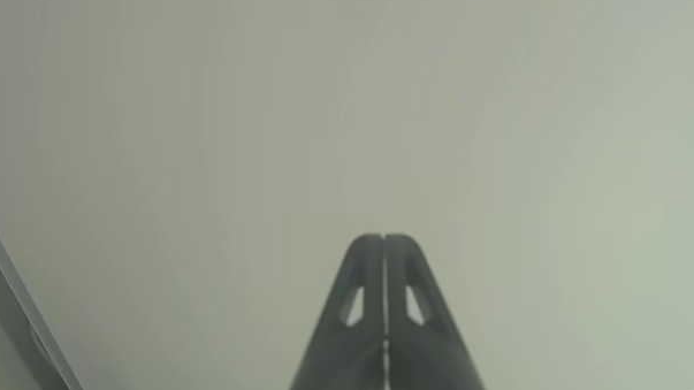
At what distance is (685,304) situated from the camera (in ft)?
2.492

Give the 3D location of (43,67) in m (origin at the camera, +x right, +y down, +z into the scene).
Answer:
(-0.322, -0.136, 0.621)

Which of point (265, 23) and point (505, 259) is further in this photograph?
point (505, 259)

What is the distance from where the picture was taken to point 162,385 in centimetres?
88.6

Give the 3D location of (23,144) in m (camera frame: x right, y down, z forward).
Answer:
(-0.369, -0.058, 0.668)

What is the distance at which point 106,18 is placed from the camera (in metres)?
0.593

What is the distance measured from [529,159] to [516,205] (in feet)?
0.220

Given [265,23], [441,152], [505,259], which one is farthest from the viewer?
[505,259]

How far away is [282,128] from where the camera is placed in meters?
0.655

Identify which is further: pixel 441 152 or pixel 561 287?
pixel 561 287

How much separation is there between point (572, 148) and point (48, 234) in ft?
2.170

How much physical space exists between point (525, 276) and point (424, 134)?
0.861ft

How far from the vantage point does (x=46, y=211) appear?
716mm

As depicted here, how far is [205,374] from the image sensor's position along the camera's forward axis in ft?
2.865

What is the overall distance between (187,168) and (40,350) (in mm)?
474

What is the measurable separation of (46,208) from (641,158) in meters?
0.733

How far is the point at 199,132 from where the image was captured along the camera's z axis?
659 mm

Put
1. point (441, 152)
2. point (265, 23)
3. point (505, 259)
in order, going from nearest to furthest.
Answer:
point (265, 23), point (441, 152), point (505, 259)

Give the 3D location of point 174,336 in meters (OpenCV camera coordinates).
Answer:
(-0.249, 0.206, 0.830)

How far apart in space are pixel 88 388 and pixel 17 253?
0.264m

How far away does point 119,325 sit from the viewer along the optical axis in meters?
0.817

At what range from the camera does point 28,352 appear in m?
0.899

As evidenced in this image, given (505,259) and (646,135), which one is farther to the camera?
(505,259)
